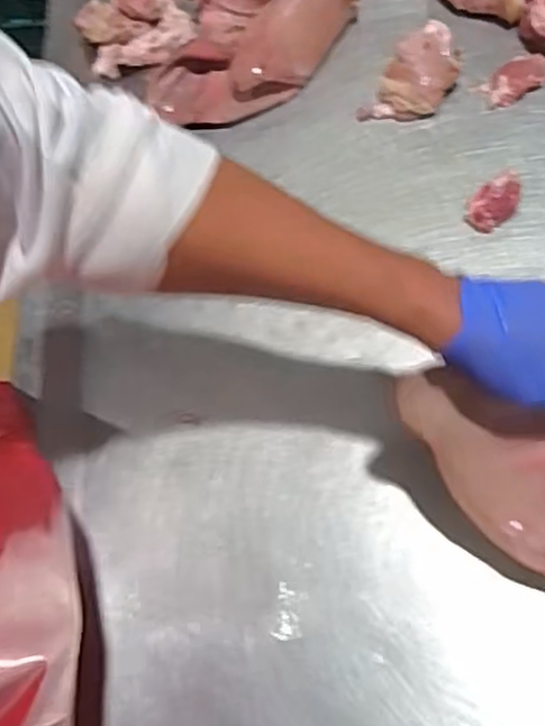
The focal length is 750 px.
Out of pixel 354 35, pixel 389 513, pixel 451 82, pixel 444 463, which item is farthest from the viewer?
pixel 354 35

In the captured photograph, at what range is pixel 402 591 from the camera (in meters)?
0.567

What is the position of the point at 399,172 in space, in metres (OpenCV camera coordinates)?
(0.121, -0.182, 0.685)

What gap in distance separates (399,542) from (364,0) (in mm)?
554

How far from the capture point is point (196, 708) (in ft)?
1.868

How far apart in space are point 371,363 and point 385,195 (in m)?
0.164

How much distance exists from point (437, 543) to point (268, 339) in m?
0.218

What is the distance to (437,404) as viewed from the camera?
480 mm

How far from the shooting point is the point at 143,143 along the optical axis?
369 millimetres

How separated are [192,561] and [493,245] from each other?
0.360 meters

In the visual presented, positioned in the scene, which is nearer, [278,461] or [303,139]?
[278,461]

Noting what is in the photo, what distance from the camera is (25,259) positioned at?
1.271ft

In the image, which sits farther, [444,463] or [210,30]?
[210,30]

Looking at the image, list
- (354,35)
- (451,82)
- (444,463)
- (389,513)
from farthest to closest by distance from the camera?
(354,35) > (451,82) > (389,513) > (444,463)

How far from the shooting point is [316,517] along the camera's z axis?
0.599m

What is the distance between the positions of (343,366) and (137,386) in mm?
176

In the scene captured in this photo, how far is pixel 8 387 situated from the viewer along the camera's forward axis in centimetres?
65.5

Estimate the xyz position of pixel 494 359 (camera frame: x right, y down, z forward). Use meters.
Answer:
(0.132, -0.002, 0.429)

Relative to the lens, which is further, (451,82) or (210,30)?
(210,30)

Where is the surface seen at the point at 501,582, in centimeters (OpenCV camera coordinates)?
(17.0, 15.9, 55.3)

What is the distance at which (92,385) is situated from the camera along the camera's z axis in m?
0.675

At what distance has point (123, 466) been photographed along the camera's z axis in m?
0.637

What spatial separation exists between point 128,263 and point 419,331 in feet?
0.537
